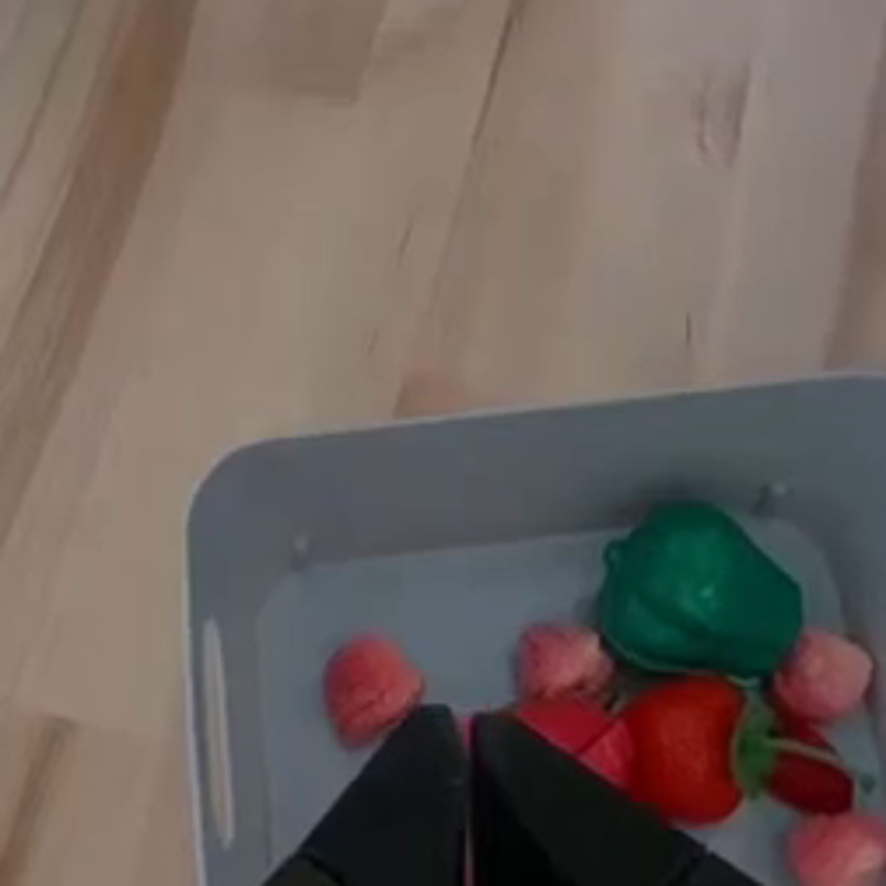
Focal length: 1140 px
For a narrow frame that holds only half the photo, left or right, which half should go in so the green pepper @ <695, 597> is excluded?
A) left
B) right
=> A
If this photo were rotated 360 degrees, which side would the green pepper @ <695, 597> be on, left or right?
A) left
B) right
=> B
